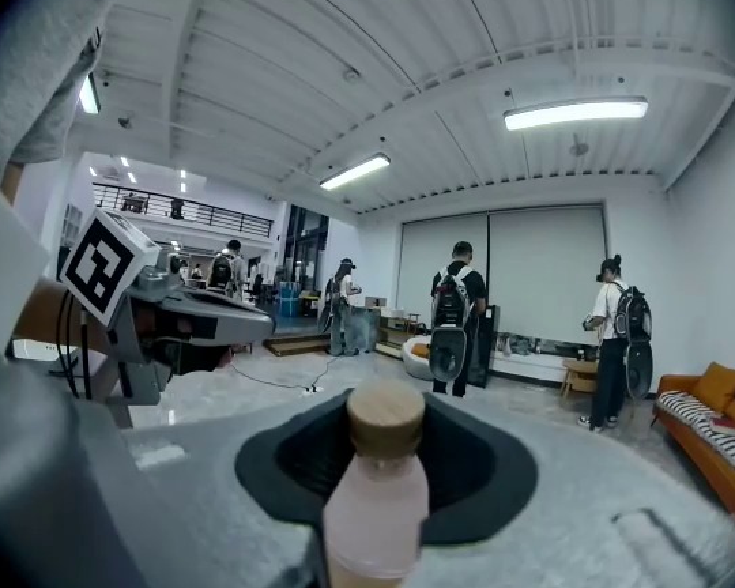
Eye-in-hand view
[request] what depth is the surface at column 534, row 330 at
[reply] Roughly 2.60 m.
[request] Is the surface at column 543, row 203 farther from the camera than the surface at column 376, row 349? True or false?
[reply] False
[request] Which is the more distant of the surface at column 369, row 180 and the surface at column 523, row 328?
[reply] The surface at column 369, row 180 is the farther one.
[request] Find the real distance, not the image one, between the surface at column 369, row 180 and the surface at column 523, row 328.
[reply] Roughly 3.62 m in a straight line.
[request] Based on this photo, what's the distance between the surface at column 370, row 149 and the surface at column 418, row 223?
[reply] 2.12 m or so.
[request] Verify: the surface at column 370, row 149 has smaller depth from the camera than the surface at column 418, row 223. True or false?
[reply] True
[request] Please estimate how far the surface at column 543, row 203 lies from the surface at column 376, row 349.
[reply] That's roughly 4.00 m.
